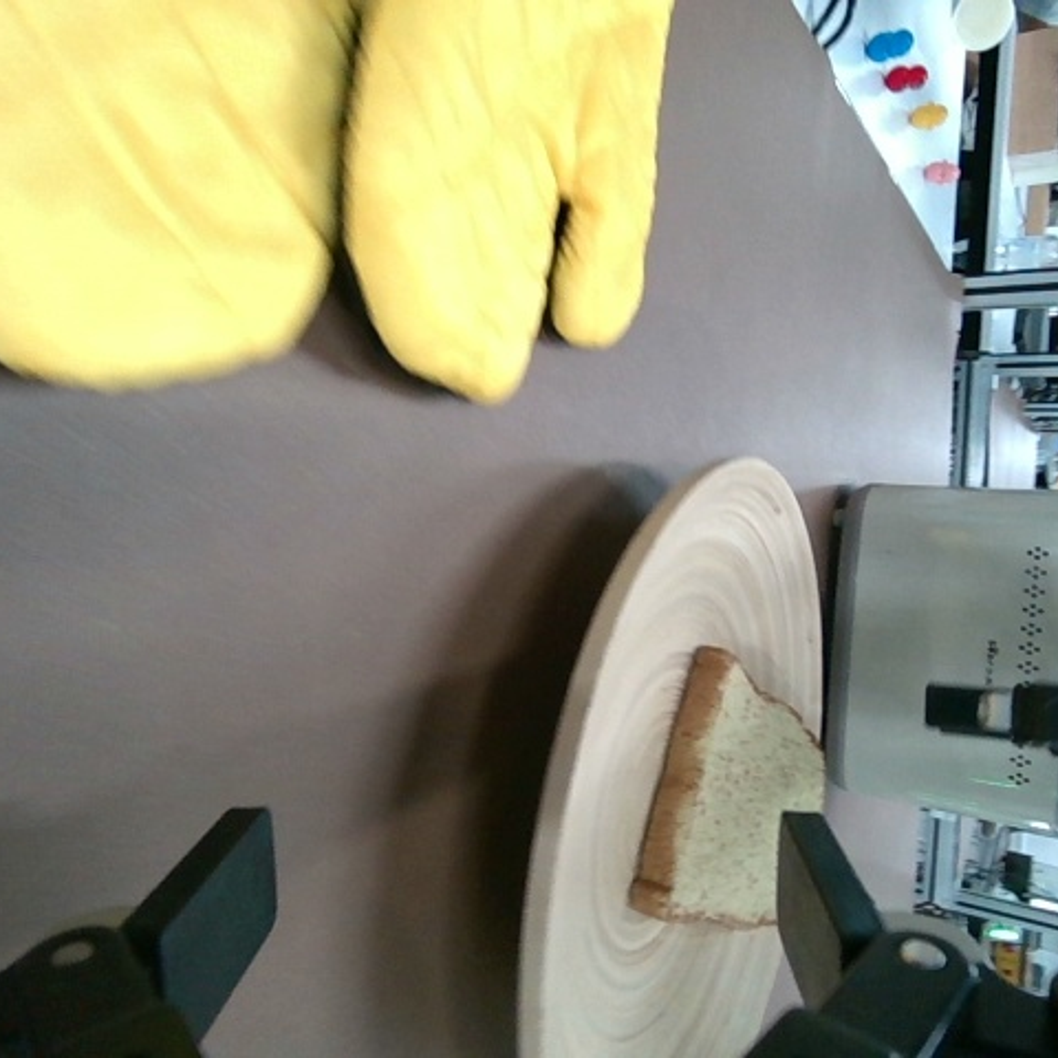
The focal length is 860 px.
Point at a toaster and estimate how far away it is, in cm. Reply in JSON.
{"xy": [959, 651], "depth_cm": 60.5}
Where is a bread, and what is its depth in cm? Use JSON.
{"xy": [739, 792], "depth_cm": 38.2}
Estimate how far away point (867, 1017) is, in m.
0.092
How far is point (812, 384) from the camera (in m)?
0.586
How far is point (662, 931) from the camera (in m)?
0.375
